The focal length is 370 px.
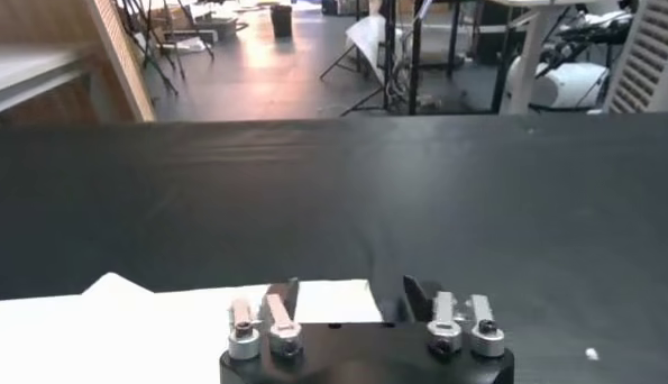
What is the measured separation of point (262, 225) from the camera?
0.299 m

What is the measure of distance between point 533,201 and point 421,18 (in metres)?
1.771

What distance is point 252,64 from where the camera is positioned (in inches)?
148.52

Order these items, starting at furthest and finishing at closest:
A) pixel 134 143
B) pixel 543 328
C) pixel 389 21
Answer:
pixel 389 21
pixel 134 143
pixel 543 328

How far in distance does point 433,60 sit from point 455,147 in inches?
130.34

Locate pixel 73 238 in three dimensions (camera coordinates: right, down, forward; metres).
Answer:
(-0.213, 0.038, 0.299)

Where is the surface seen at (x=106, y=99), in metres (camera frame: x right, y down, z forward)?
(-0.663, -0.269, 1.074)

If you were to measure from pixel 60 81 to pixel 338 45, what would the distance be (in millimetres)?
3706

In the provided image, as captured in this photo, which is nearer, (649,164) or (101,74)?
(649,164)

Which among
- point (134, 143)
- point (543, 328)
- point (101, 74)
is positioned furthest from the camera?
point (101, 74)

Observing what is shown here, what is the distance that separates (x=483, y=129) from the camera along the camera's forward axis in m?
0.418

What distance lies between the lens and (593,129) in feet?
1.322

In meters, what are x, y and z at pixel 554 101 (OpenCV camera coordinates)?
(1.384, -0.567, 2.310)

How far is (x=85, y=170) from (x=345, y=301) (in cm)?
32.6

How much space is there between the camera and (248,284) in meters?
0.248

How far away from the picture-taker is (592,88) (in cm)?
226.4

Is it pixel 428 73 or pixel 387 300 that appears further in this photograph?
pixel 428 73

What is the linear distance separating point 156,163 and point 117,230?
0.110m

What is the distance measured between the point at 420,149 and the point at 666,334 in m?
0.242

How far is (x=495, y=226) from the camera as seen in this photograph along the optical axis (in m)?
0.282

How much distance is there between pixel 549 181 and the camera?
32.7 cm

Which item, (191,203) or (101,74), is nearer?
(191,203)

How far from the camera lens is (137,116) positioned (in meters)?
0.988
